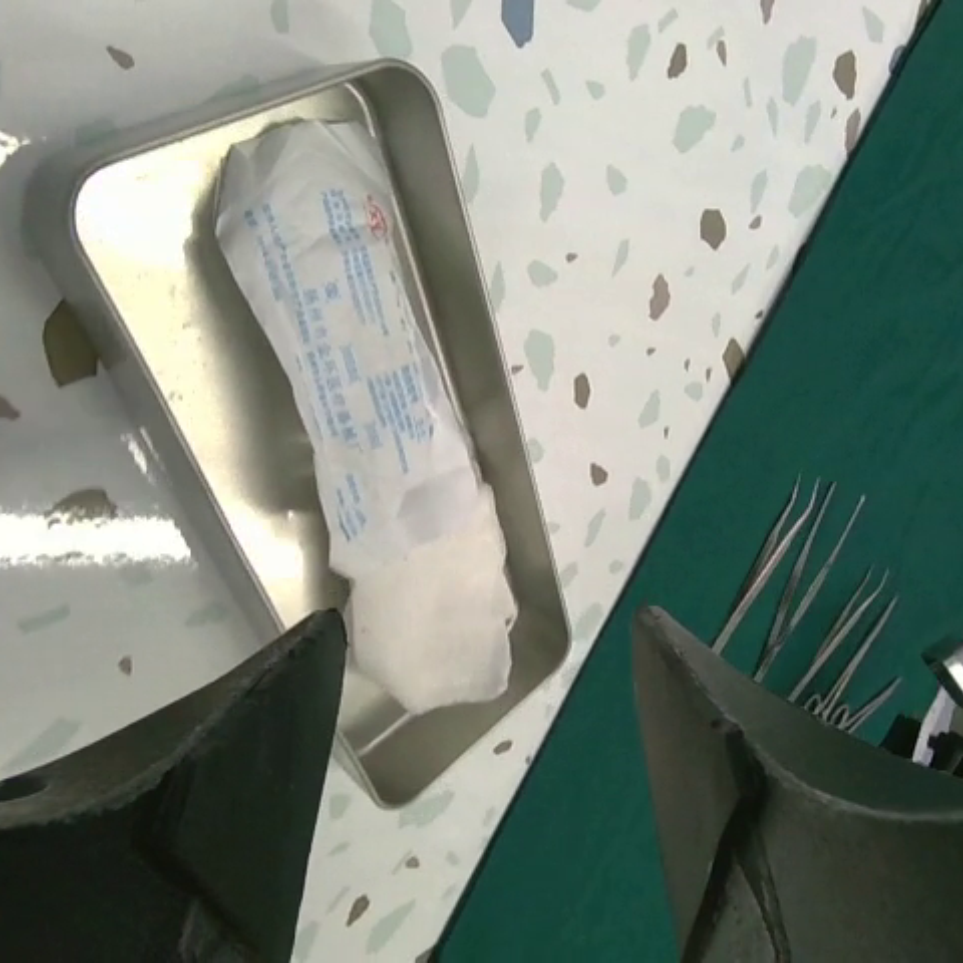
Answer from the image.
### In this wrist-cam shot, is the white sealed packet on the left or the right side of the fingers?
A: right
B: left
B

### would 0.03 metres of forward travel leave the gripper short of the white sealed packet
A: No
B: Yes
B

